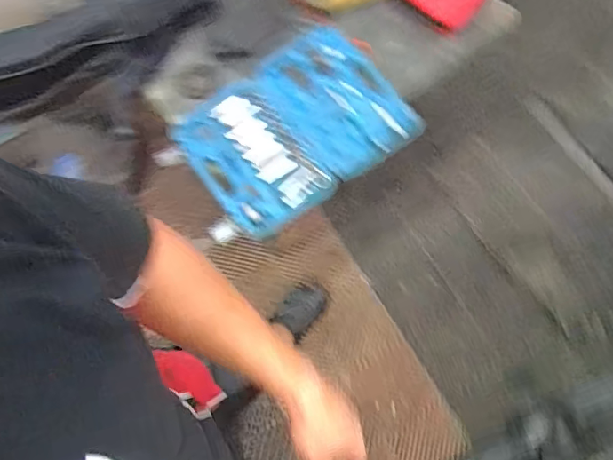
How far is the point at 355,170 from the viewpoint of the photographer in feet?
3.15

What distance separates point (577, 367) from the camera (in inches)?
50.82

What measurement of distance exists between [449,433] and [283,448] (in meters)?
0.45

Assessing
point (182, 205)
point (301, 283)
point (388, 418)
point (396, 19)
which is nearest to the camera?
point (182, 205)

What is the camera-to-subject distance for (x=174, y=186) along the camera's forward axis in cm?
93.3

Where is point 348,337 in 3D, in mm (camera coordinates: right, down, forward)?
(123, 315, 1489)

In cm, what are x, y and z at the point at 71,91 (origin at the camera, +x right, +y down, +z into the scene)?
(-46.6, -27.5, 101.3)

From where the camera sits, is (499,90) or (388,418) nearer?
(388,418)

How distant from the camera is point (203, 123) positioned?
979 millimetres

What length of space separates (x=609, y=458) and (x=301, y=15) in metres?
1.01

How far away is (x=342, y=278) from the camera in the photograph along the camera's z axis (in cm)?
154.7

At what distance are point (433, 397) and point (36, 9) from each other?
134.4 centimetres

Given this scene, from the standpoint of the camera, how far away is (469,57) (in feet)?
3.48

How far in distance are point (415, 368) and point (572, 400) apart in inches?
16.05

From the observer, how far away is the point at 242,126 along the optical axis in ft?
3.19

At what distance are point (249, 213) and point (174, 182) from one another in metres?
0.15

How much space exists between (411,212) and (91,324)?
1401 millimetres

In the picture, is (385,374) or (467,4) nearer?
(467,4)

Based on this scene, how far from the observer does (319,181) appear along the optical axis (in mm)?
923

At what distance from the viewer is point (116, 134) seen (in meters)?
0.99

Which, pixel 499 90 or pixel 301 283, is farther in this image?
pixel 499 90

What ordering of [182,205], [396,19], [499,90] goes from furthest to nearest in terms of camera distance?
[499,90], [396,19], [182,205]

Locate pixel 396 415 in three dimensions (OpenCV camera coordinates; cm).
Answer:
(24.3, 49.8, 137.5)
